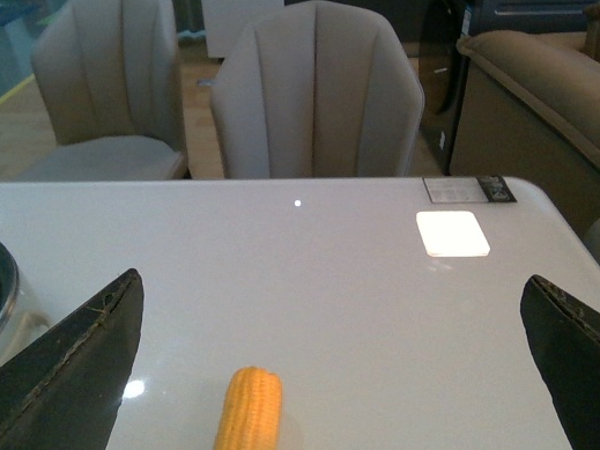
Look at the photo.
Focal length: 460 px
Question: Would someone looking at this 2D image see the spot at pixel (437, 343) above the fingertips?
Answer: No.

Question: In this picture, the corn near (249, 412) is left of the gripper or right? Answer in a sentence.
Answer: With the gripper as reference, the corn near (249, 412) sits to the left.

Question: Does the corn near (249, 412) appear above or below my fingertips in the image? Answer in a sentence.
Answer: In the image, the corn near (249, 412) is below the fingertips.

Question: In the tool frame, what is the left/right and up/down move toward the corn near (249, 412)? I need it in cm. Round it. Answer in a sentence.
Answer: The sideways and vertical offset from the gripper's axis to the corn near (249, 412) is 5 centimetres to the left and 28 centimetres down.

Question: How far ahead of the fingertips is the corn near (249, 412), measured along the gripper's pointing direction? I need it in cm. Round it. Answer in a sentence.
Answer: Moving straight along its axis, the tool tip reaches the level of the corn near (249, 412) after 16 centimetres.

